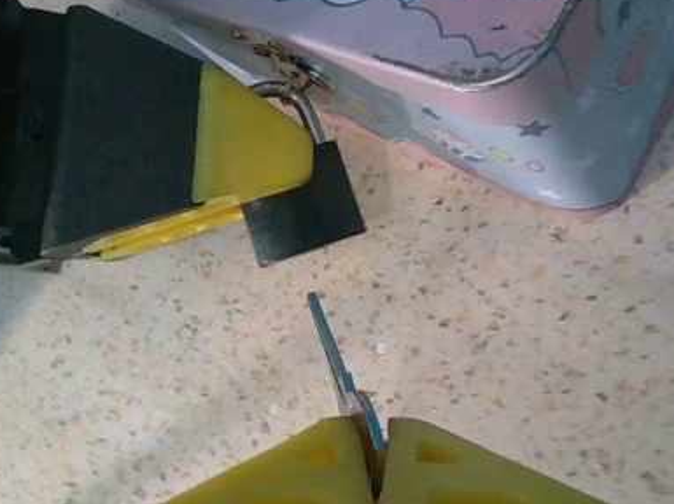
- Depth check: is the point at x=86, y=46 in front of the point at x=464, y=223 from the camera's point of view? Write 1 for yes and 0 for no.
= 1
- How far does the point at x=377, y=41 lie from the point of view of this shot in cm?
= 14.2
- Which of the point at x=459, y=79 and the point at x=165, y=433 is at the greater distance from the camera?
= point at x=165, y=433
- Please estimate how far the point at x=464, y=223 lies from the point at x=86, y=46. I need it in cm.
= 11.3
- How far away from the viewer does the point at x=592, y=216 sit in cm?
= 18.0
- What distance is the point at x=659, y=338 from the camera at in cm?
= 16.2
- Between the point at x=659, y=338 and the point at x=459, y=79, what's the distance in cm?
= 8.3
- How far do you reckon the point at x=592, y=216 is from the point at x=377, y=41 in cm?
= 7.9
